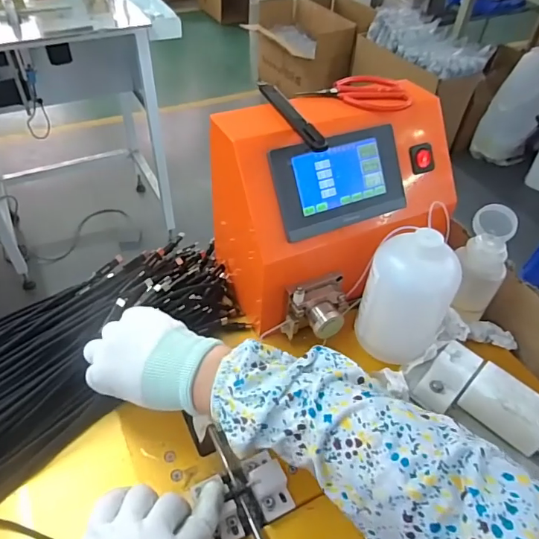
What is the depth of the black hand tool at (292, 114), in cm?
42.7
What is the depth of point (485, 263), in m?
0.485
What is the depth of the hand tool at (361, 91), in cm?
48.1
